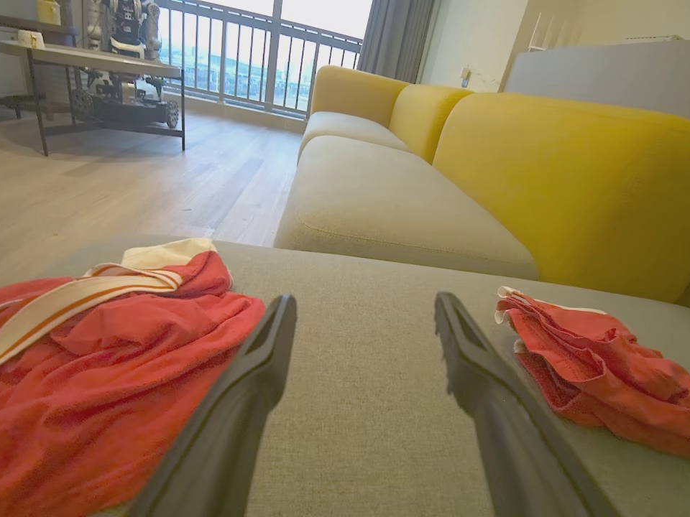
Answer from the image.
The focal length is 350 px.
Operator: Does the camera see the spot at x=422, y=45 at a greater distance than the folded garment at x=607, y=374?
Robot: Yep
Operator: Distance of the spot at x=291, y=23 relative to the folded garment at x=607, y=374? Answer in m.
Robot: About 4.120 m apart.
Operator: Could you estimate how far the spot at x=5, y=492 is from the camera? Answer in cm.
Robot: Somewhere near 15.5 cm.
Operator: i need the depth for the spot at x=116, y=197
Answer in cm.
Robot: Roughly 145.9 cm from the viewpoint.
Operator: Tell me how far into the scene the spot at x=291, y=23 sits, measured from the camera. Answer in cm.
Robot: 351.9 cm.
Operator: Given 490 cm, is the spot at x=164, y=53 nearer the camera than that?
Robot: Yep
